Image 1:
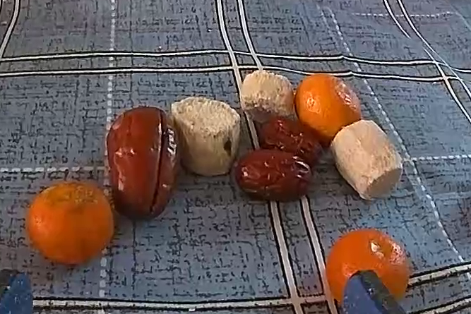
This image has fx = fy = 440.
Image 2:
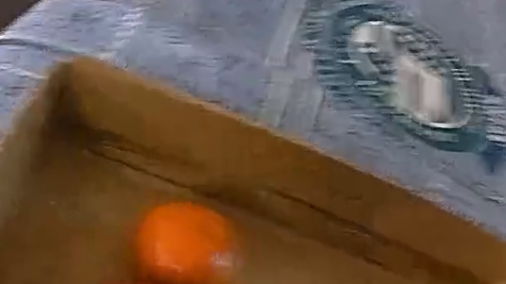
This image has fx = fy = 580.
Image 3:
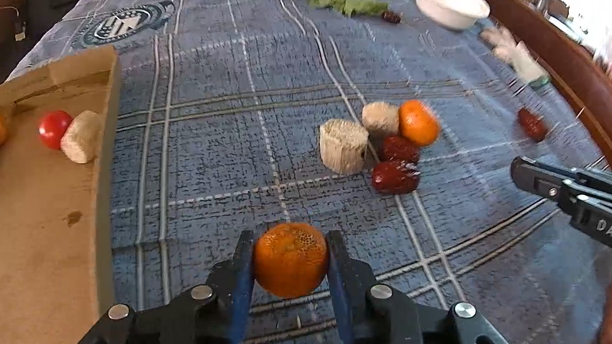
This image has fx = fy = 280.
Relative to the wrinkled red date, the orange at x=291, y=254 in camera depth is closer.
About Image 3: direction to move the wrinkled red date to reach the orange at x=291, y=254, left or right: left
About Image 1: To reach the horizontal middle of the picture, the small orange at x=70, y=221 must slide right.
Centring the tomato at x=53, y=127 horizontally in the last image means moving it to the right.
